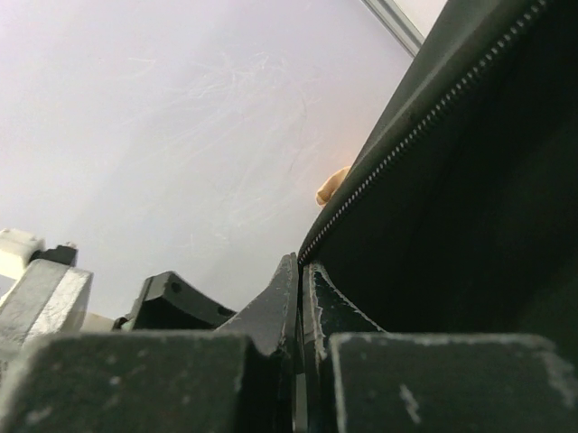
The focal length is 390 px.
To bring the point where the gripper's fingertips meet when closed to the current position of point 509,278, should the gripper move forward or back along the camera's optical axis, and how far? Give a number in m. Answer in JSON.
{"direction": "forward", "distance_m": 0.064}

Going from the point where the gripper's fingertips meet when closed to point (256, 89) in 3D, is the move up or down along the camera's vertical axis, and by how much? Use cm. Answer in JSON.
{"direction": "up", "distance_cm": 24.1}

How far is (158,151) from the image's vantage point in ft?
2.321

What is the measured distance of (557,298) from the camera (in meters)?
0.211

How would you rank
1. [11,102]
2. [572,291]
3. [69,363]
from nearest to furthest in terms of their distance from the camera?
[69,363]
[572,291]
[11,102]

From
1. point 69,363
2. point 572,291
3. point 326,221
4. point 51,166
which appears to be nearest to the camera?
point 69,363

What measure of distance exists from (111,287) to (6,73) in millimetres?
415

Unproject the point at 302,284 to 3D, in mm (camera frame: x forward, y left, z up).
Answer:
(114, -4, -20)

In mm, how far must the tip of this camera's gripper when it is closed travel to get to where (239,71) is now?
594

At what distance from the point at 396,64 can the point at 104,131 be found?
1.737 ft

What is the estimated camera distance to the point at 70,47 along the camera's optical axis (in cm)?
62.2

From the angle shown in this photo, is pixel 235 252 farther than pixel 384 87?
Yes

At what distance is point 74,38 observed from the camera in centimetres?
61.7

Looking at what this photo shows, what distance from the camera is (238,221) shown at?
2.578 feet

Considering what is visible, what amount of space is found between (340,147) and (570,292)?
0.579m

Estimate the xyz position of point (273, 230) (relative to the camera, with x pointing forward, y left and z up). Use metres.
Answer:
(0.807, 0.031, -0.029)

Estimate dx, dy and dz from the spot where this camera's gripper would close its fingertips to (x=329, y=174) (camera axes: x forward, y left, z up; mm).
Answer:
(626, -76, 101)

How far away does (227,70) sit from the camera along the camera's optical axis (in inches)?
26.39

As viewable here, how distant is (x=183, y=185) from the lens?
29.12 inches

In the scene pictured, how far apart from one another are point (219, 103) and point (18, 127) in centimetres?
32.9

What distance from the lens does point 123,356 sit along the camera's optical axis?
0.034 metres

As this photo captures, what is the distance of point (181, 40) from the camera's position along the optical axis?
641mm

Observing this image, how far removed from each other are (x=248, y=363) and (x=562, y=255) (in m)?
0.227

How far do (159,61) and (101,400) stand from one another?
2.303ft

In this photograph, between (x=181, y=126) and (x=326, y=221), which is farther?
(x=181, y=126)

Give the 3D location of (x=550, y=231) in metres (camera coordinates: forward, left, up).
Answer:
(0.200, -0.139, -0.008)
